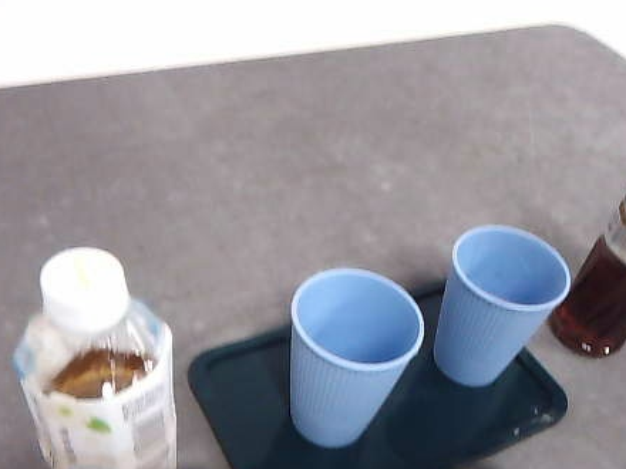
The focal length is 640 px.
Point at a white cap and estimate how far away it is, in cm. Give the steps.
Pixel: (83, 282)
Edges: (41, 290), (127, 290)
Size in the image = 127 - 41 = 86 px
True size ≈ 3.5 cm
Depth = focal length * true size / size in the image = 640 * 3.5 / 86 = 26.0 cm
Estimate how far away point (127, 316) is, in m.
0.29
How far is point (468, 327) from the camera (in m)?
0.46
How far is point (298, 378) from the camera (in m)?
0.42
